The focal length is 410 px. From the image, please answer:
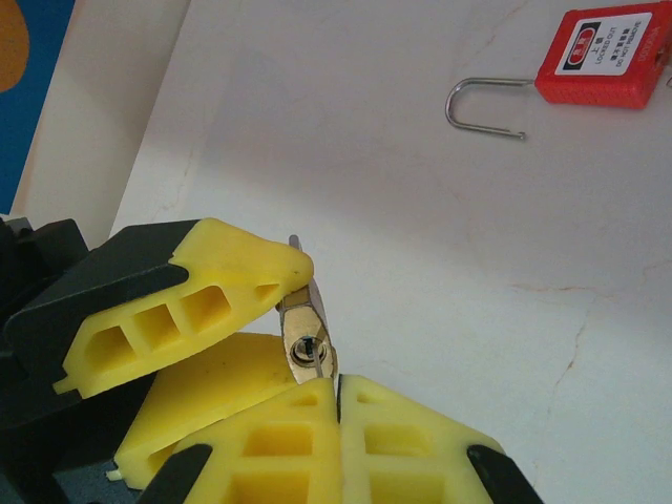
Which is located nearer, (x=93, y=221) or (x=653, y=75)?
(x=653, y=75)

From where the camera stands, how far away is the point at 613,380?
0.172 meters

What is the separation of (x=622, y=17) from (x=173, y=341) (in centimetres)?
22.1

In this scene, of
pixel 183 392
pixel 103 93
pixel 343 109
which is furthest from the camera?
pixel 103 93

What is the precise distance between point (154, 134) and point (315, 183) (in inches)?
15.50

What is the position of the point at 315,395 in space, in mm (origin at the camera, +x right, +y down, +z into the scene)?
(-4, 29, 82)

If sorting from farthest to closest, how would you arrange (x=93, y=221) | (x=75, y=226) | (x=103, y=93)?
(x=93, y=221) → (x=103, y=93) → (x=75, y=226)

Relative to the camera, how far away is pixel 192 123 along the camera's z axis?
526mm

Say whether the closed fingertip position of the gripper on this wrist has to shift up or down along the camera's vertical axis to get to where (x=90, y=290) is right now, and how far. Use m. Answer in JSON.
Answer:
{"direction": "up", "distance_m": 0.025}

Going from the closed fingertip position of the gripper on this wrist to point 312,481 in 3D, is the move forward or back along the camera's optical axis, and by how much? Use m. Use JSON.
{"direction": "back", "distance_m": 0.039}

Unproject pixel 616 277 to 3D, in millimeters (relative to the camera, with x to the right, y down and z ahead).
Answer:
(124, 11, 178)

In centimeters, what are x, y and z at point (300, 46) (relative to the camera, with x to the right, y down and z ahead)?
(-3.1, -19.5, 38.9)

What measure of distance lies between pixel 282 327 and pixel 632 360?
0.497 feet

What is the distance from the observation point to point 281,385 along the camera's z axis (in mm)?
118

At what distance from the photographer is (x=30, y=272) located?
0.122m

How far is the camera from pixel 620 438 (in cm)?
16.6

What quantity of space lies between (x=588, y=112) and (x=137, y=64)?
2.197ft

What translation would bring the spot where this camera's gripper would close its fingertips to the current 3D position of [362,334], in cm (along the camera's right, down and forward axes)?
(1.7, 2.0, 17.4)

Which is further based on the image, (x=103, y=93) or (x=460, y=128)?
(x=103, y=93)

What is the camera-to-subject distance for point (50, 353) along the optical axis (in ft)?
0.300

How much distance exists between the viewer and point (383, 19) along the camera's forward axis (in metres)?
0.316

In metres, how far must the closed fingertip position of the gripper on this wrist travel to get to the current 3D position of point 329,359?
0.019

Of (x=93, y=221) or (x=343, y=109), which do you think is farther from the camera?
(x=93, y=221)

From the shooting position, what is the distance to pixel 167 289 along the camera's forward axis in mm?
98

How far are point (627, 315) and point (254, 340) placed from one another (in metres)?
0.155

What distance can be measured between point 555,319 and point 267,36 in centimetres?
40.1

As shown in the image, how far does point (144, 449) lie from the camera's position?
10.7cm
